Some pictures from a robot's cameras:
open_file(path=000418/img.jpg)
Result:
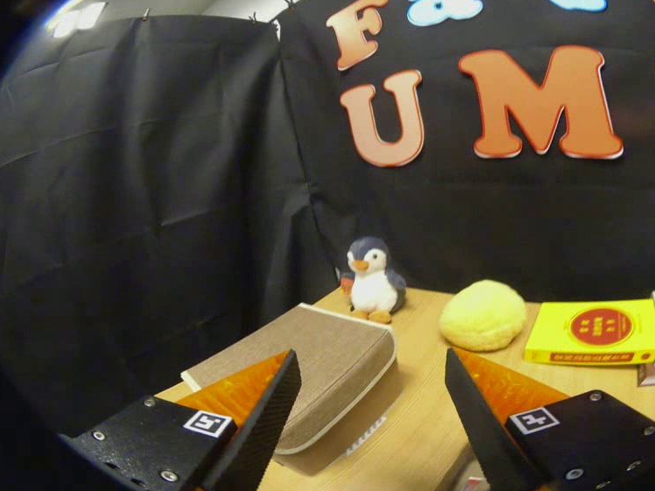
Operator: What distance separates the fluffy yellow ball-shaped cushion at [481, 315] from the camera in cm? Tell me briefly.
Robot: Maybe 45.6 cm.
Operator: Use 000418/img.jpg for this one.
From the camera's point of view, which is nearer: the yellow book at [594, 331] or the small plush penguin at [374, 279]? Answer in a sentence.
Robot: The yellow book sits closer.
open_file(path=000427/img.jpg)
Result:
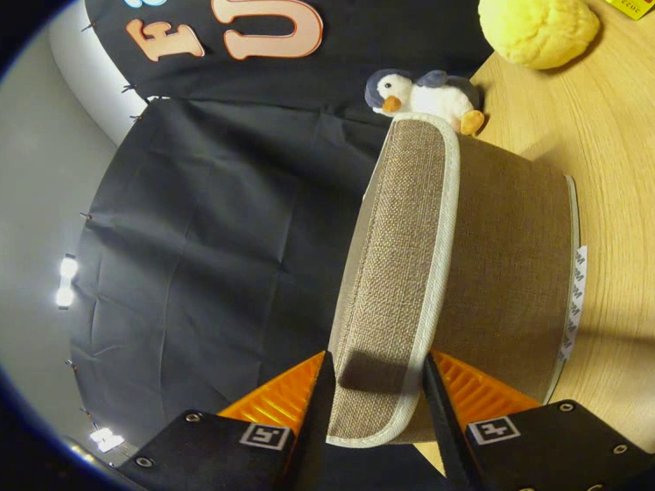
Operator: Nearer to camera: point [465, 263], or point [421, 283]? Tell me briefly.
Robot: Point [421, 283].
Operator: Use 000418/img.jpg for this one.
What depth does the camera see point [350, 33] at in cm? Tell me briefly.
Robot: Close to 72.1 cm.
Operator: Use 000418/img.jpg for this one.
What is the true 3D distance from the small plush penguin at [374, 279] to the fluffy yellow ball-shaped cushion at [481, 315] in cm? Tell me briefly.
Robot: Estimated: 28.1 cm.
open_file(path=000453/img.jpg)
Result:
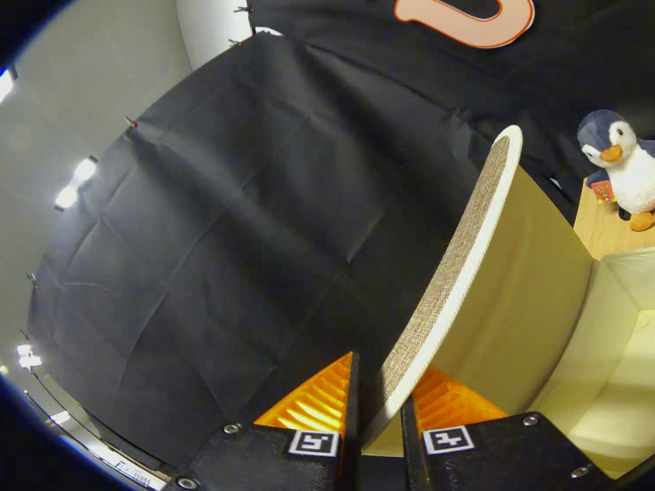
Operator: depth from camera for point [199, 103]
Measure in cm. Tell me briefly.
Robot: Approximately 84.7 cm.
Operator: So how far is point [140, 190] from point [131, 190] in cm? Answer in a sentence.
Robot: I get 5.1 cm.
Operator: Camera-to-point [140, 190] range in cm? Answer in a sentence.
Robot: I'd estimate 80.8 cm.
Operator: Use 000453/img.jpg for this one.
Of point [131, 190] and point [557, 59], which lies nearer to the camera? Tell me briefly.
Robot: Point [557, 59], I think.
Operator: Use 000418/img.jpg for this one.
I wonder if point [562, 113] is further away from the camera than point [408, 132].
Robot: Nope.
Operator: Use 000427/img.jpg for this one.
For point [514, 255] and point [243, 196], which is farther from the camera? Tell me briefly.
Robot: Looks like point [243, 196].
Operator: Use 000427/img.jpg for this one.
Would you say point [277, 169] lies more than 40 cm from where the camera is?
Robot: Yep.
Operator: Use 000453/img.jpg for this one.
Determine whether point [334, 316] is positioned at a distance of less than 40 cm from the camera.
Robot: Nope.
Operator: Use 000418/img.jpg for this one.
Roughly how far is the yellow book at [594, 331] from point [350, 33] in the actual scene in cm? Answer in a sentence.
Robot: It's about 117.0 cm.
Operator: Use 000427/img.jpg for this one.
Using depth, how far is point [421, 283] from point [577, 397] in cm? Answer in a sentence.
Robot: My estimate is 19.8 cm.
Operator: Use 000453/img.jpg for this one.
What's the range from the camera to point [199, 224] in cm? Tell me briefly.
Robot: Around 78.0 cm.
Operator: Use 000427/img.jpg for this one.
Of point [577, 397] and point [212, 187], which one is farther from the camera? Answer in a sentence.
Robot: Point [212, 187] is deeper.
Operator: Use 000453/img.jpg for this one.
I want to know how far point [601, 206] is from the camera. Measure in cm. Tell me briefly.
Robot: 39.1 cm or so.
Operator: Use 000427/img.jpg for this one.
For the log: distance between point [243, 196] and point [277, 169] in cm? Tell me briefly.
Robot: Straight line: 16.1 cm.
